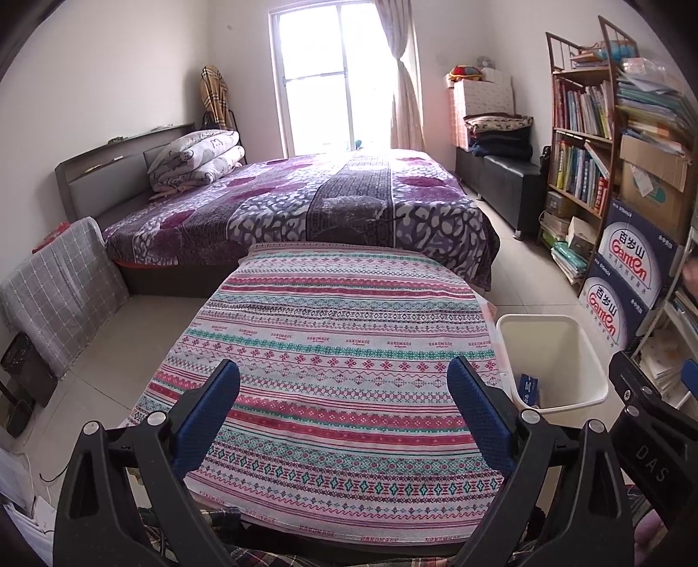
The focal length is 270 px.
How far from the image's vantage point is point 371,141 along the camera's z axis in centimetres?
245.8

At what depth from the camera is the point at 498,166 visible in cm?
131.2

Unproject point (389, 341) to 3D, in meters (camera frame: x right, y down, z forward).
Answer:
(0.077, 0.088, 0.444)

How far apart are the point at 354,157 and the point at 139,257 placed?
4.567ft

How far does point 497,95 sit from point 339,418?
2393 millimetres

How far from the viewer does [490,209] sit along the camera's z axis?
5.365ft

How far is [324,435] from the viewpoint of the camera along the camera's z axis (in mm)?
313

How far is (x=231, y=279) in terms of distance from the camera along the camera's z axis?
0.639 m

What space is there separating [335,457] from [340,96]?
113.16 inches

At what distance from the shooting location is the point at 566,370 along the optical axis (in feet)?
1.366

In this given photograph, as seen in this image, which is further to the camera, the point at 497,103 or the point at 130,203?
the point at 497,103

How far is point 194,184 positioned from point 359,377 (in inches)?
68.83

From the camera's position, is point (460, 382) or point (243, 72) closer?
point (460, 382)

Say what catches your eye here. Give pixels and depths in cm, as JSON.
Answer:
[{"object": "desk", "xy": [340, 314], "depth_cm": 50.9}]

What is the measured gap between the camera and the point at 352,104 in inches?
87.84

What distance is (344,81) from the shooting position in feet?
6.888

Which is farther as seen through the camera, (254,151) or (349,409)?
(254,151)

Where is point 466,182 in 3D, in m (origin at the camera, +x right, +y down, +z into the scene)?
(1.083, -0.945, 2.070)
